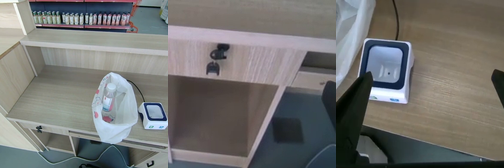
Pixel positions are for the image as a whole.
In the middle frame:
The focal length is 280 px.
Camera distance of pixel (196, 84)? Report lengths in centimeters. Pixel (196, 84) sits about 109.4 centimeters away.
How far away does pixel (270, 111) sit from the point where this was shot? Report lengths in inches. Maybe 28.5 inches.
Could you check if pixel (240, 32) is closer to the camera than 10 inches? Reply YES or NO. NO.
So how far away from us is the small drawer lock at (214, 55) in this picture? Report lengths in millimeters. Close to 506 millimeters.
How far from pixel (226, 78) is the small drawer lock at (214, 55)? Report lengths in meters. Estimated: 0.092 meters.
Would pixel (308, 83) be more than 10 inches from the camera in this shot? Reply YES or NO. YES.
